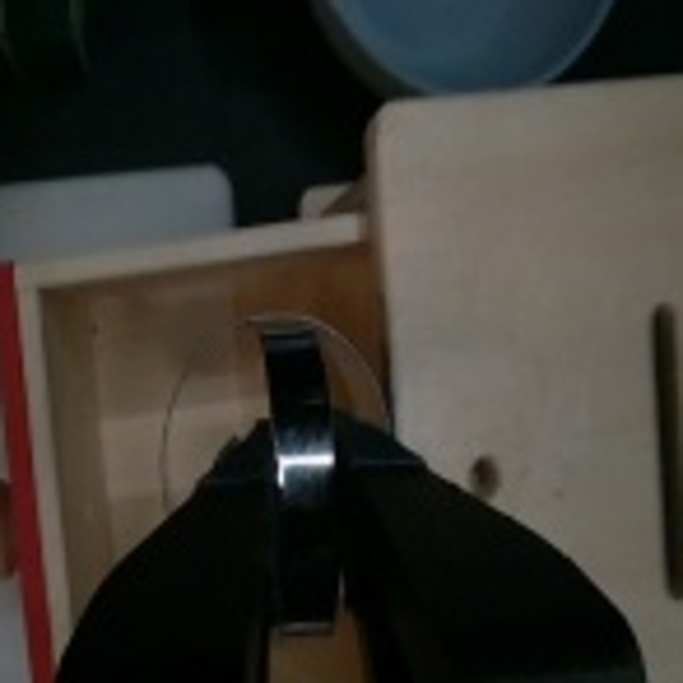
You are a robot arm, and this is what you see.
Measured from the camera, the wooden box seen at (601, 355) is 8.6 inches away.
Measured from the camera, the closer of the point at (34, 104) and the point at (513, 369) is the point at (513, 369).
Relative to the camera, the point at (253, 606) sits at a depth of 3.2 inches.
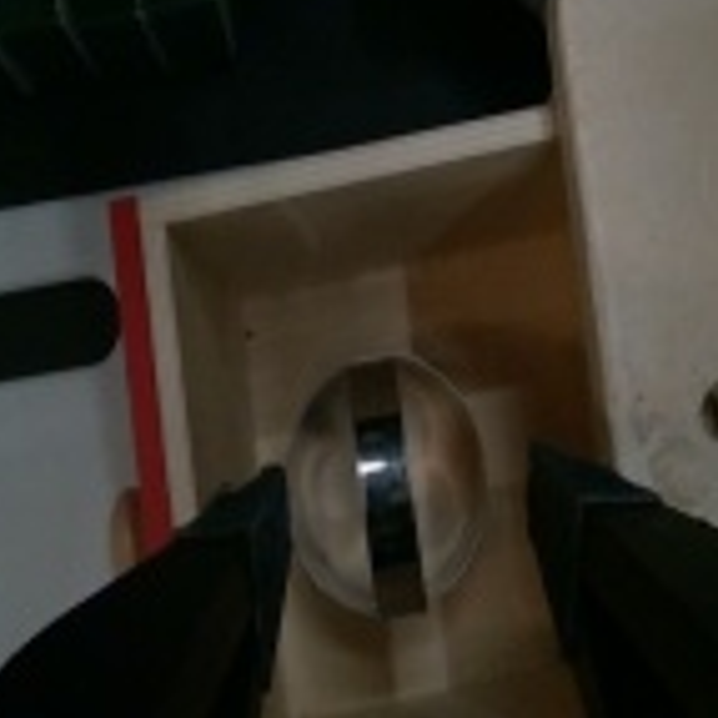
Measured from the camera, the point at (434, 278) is 10.9 inches away.
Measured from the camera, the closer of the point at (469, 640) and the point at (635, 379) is the point at (635, 379).
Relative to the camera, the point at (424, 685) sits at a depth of 10.1 inches.
